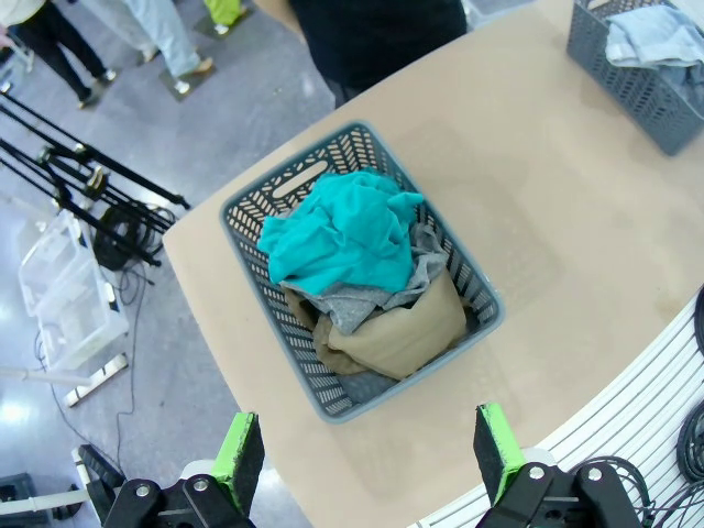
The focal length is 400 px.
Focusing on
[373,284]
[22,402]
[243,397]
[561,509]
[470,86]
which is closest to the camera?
[561,509]

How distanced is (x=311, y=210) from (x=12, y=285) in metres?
2.697

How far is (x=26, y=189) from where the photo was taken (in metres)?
2.178

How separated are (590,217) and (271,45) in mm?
1918

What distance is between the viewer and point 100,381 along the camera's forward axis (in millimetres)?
1537

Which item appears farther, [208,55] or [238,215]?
[208,55]

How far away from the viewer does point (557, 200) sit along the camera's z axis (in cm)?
52.2

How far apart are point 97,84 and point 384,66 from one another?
2.504 meters

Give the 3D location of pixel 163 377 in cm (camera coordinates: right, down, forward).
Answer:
(-79.2, 46.6, 151.2)

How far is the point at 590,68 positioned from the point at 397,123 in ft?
1.202

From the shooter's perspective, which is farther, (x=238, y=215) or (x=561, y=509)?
(x=238, y=215)

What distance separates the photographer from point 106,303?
4.981 ft

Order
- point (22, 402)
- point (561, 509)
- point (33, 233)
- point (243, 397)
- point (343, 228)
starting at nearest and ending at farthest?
point (561, 509), point (343, 228), point (243, 397), point (22, 402), point (33, 233)

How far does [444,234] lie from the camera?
1.403 feet

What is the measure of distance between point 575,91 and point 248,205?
562mm

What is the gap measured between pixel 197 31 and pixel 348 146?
223.8 centimetres

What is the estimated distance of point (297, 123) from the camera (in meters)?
1.681

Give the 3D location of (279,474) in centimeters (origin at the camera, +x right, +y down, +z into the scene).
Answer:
(-10.0, 29.1, 50.4)

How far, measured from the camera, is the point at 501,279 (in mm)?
513

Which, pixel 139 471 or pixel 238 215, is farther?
pixel 139 471

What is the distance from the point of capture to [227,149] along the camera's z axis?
1.731m

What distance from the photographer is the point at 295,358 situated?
1.375ft

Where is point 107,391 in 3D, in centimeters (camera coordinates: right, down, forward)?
(-113.7, 57.6, 155.7)
